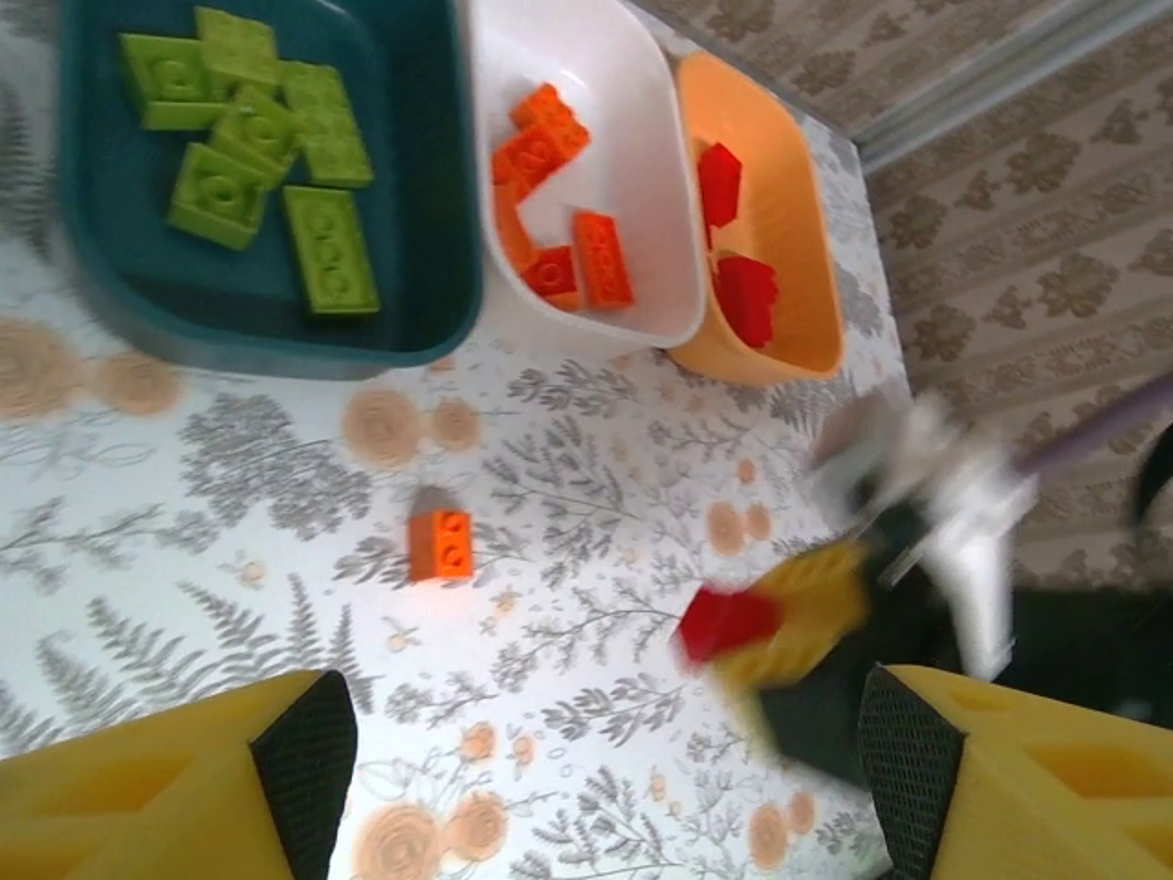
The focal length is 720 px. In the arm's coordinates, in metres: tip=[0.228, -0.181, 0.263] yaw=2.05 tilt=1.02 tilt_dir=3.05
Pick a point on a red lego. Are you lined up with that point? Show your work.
Red lego: at (723, 622)
Where the gripper would land if lowered vertically: (175, 704)
Offset right in the image ≈ 0.161 m
Offset up in the image ≈ 0.029 m
Image right, in the arm's axes = (cos(yaw), sin(yaw)) = (cos(2.05), sin(2.05)) = (-0.461, 0.887)
Image up, in the arm's axes = (-sin(yaw), cos(yaw)) = (-0.887, -0.461)
Move = offset right × image right + offset up × image up = 0.161 × (-0.461, 0.887) + 0.029 × (-0.887, -0.461) = (-0.100, 0.129) m
New position = tip + move = (0.228, -0.181) + (-0.100, 0.129) = (0.128, -0.052) m
Distance to move = √((-0.100)² + 0.129²) = 0.163 m
Lined up (within 0.02 m)? 0.163 ≥ 0.02, so no
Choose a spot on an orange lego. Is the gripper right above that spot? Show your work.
Orange lego: at (442, 532)
Where the gripper would land if lowered vertically: (175, 704)
Offset right in the image ≈ 0.093 m
Offset up in the image ≈ 0.075 m
Image right, in the arm's axes = (cos(yaw), sin(yaw)) = (cos(2.05), sin(2.05)) = (-0.461, 0.887)
Image up, in the arm's axes = (-sin(yaw), cos(yaw)) = (-0.887, -0.461)
Move = offset right × image right + offset up × image up = 0.093 × (-0.461, 0.887) + 0.075 × (-0.887, -0.461) = (-0.109, 0.048) m
New position = tip + move = (0.228, -0.181) + (-0.109, 0.048) = (0.119, -0.133) m
Distance to move = √((-0.109)² + 0.048²) = 0.119 m
Lined up (within 0.02 m)? 0.119 ≥ 0.02, so no
